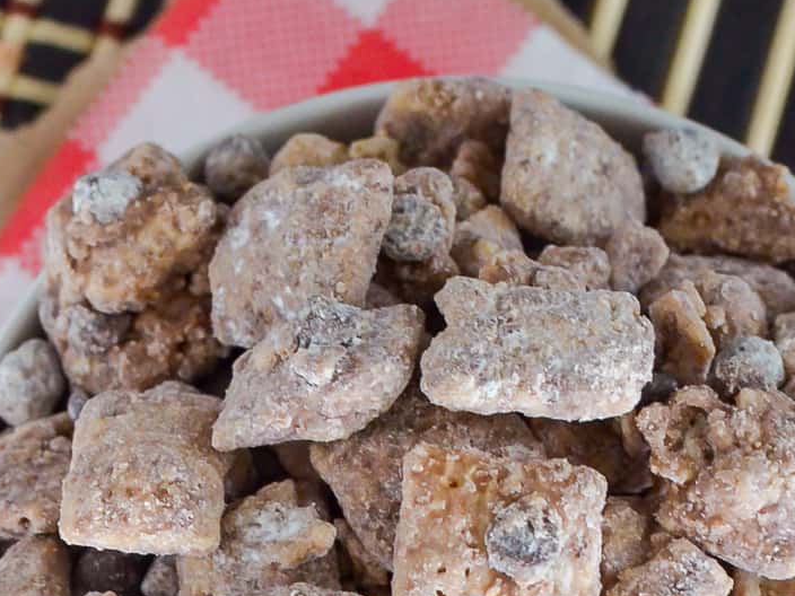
The direct distance between the clumped cereal piece near (539, 350) and the surface at (638, 549) works out to 2.9 centimeters.
Of the two, the clumped cereal piece near (539, 350) and the surface at (7, 227), the farther is the surface at (7, 227).
The z-distance from the camera to the surface at (285, 526) is 30.2 centimeters.
The surface at (713, 455) is at a depth of 30.0 centimeters.
